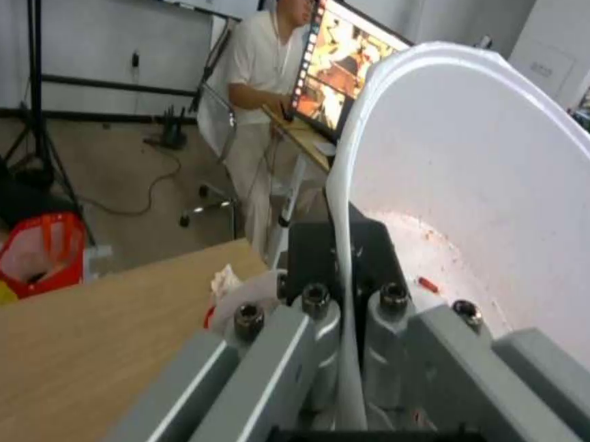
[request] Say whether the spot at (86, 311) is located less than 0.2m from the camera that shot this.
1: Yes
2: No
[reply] 2
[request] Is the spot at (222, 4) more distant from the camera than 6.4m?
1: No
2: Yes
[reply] 1
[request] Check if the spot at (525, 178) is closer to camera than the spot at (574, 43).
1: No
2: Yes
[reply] 2
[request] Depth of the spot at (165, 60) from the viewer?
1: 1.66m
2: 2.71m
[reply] 2
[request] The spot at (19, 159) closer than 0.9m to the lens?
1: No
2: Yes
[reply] 1
